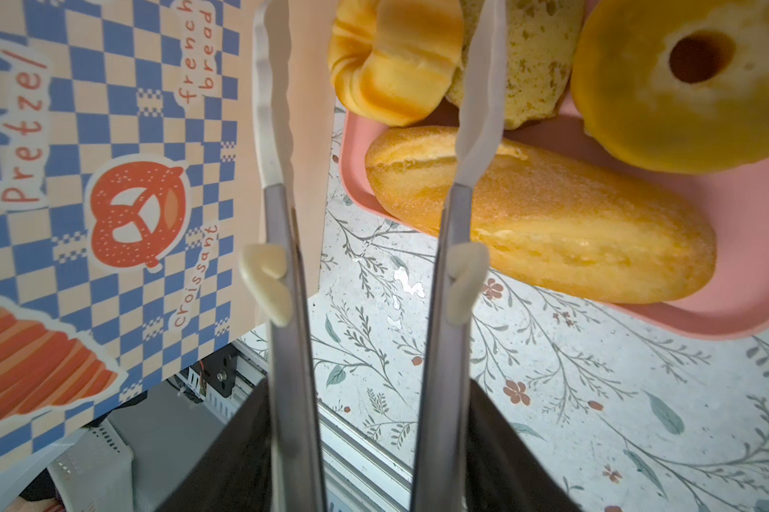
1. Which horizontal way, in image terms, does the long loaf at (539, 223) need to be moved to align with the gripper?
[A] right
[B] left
B
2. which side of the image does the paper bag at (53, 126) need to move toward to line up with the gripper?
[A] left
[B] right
B
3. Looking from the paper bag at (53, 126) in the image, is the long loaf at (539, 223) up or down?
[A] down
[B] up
A
